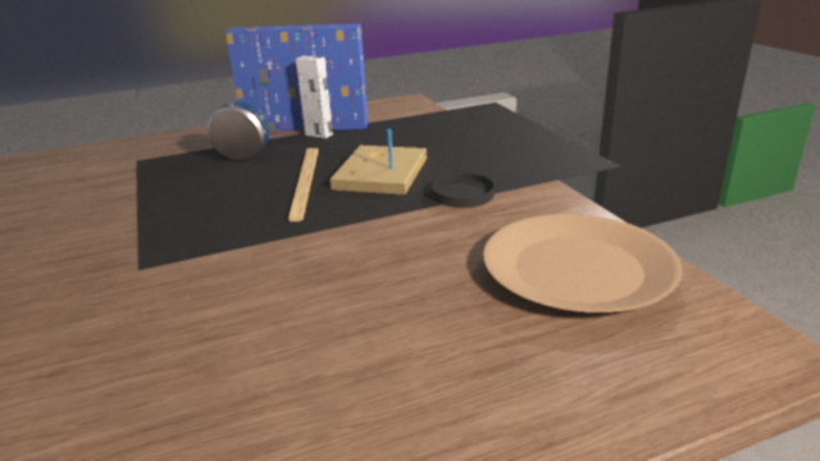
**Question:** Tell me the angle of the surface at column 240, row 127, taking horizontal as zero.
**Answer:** 90°

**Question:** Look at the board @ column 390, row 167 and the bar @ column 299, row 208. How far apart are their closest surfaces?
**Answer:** 3.0 cm

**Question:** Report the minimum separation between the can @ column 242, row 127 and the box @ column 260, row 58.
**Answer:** 10.8 cm

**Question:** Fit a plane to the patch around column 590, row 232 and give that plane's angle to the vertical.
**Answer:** 68°

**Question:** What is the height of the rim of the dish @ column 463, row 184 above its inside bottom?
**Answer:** 1.0 cm

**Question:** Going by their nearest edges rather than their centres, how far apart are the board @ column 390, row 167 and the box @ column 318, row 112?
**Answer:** 10.4 cm

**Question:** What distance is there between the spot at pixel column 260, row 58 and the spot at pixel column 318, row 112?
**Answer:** 12.8 cm

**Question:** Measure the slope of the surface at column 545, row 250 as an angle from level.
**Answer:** 0°

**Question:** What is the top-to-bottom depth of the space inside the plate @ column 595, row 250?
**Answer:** 1.2 cm

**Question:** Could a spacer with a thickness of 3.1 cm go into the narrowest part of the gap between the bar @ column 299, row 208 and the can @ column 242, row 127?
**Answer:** yep

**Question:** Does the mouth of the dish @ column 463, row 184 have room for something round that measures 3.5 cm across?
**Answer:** yep

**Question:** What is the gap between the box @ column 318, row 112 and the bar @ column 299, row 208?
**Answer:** 5.9 cm

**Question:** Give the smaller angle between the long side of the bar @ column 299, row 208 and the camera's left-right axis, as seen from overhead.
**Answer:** 87°

